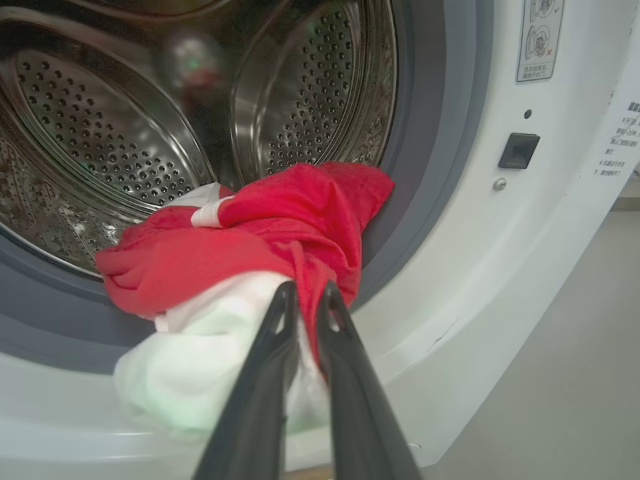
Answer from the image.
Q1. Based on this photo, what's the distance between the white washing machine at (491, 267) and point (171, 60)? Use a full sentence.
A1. The vector from the white washing machine at (491, 267) to point (171, 60) has a length of 45.2 cm.

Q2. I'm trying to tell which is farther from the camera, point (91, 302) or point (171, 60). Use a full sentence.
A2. Of point (91, 302) and point (171, 60), the more distant from the viewpoint is point (171, 60).

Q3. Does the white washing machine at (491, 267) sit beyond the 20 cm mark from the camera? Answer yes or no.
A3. Yes

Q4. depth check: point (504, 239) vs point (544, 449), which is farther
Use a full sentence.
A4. When point (504, 239) and point (544, 449) are compared by camera distance, the farther is point (544, 449).

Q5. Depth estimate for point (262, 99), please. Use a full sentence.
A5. Seen from the camera, point (262, 99) lies at a depth of 46.6 cm.

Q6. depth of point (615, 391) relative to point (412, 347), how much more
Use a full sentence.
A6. Compared with point (412, 347), point (615, 391) is farther from the lens by 35.1 cm.

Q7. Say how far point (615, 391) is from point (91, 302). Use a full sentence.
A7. Point (91, 302) lies at a distance from point (615, 391) of about 90.0 cm.

